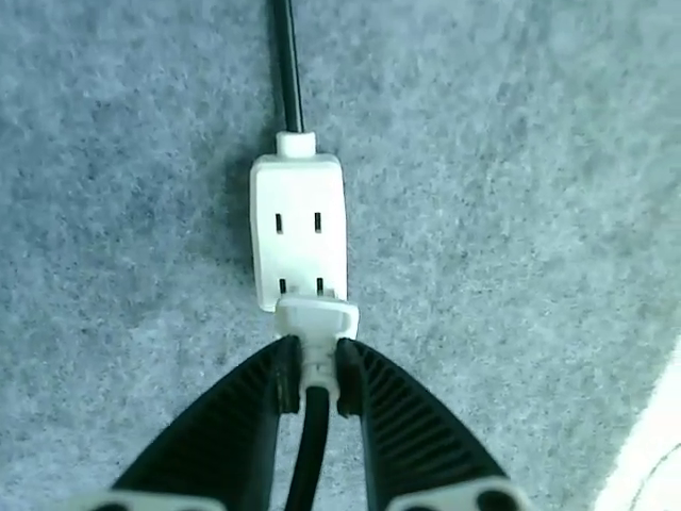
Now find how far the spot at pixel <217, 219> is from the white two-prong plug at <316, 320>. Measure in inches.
2.1 inches.
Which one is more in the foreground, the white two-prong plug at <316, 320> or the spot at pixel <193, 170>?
The white two-prong plug at <316, 320>.
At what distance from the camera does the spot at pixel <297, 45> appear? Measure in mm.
144 millimetres.
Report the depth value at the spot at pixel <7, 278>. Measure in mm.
163 millimetres.
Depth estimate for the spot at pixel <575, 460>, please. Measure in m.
0.221 metres.
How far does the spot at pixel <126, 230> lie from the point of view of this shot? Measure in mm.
161 millimetres.
